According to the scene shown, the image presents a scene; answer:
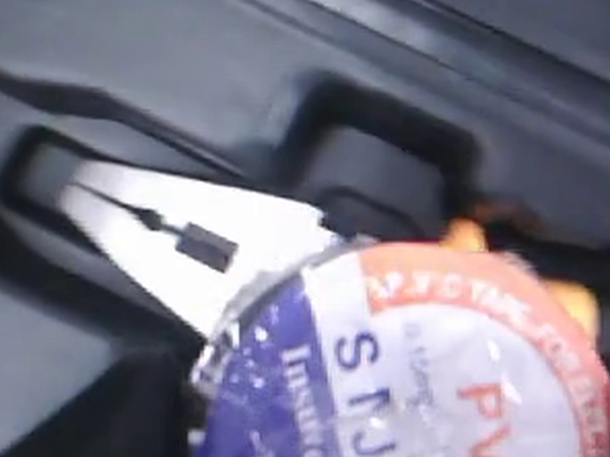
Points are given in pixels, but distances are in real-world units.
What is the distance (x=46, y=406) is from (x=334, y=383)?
0.217 feet

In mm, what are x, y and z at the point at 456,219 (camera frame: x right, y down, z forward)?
(25, -1, 164)

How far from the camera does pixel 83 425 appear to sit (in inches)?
3.81

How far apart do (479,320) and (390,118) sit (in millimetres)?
59

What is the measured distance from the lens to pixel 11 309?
157 mm

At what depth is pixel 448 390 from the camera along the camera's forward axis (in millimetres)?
104

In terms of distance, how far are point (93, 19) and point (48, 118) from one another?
0.022m

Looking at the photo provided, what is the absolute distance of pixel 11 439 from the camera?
0.512 ft

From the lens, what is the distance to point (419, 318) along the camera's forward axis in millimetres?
105

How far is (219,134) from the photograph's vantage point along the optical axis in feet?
0.505

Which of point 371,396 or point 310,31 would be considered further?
point 310,31

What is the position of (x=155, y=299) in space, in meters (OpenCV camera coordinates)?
(-0.023, 0.011, 0.163)

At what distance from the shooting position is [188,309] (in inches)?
6.37

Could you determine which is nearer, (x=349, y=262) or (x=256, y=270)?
(x=349, y=262)

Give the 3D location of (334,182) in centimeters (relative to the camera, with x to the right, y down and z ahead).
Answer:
(0.5, -0.8, 16.7)

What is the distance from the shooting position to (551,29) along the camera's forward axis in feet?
0.501

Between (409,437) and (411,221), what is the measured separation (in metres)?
0.069

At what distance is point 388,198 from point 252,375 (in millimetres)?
68

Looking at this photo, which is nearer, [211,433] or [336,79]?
[211,433]

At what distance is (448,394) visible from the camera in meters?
0.104

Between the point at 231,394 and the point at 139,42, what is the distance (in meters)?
0.070
